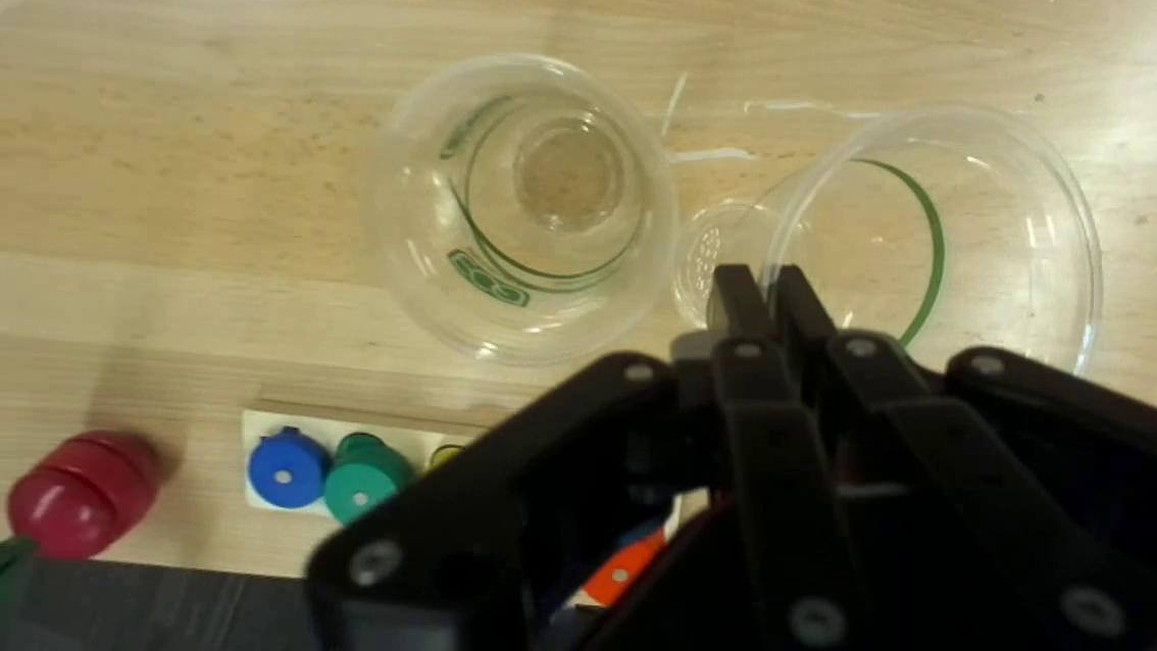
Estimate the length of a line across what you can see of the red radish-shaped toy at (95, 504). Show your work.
Real span ≈ 5.0 cm
Opposite edges: (52, 451), (122, 537)
Span in the image = √((122 - 52)² + (537 - 451)²) = 111 px
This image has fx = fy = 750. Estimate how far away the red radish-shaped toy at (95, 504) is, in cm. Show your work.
Depth = focal length × real span / span in the image = 750 × 5.0 / 111 = 33.8 cm
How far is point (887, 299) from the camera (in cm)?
35.0
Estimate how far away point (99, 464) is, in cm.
34.7
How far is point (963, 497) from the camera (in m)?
0.085
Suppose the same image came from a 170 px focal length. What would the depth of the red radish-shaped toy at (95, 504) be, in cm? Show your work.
Depth = focal length × real span / span in the image = 170 × 5.0 / 111 = 7.7 cm
